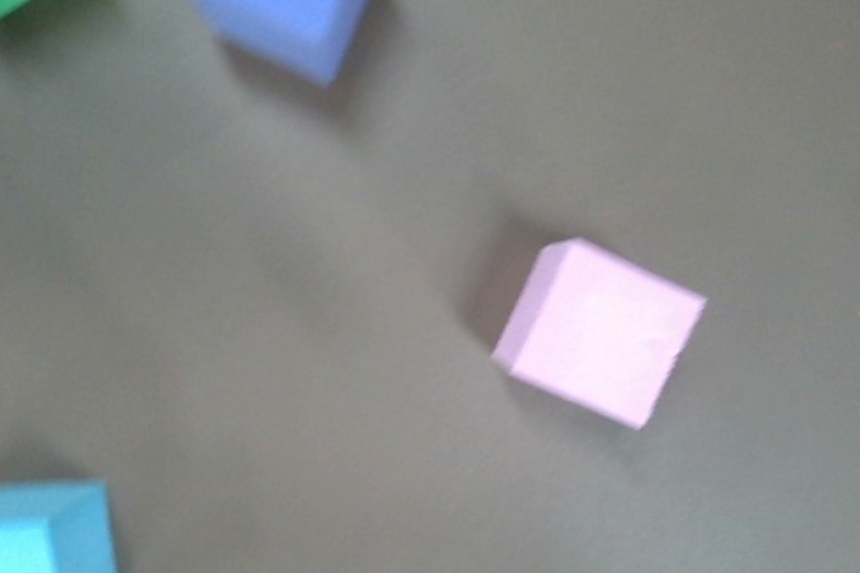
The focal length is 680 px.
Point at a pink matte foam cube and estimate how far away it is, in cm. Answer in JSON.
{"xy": [598, 330], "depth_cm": 28.2}
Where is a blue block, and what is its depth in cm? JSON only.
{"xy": [14, 570], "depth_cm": 28.7}
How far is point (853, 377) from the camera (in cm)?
35.2
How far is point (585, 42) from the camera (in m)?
0.320
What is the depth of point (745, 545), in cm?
36.5
